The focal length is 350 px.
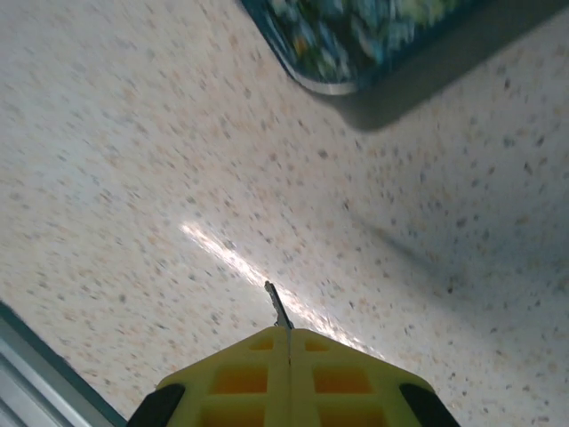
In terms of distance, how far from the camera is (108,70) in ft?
0.61

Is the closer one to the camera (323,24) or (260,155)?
(323,24)

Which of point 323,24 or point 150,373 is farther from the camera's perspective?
point 150,373

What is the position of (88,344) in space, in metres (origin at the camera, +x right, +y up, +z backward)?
(-0.118, -0.076, -0.206)

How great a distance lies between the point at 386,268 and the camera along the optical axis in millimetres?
147

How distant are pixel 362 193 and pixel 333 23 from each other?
8.4cm

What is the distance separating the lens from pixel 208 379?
6.6cm

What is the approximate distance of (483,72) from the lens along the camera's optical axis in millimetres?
130

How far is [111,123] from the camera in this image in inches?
7.38

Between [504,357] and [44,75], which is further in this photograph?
[44,75]

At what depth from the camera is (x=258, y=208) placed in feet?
0.54

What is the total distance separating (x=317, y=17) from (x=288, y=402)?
7.7cm

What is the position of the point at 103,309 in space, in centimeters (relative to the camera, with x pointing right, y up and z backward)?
(-10.5, -5.3, -20.0)

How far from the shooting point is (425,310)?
0.14 m

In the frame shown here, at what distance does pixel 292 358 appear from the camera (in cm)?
7.3

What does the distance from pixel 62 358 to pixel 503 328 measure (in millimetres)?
241

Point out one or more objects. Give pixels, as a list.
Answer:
- key (279, 307)

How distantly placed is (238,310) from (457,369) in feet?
0.33
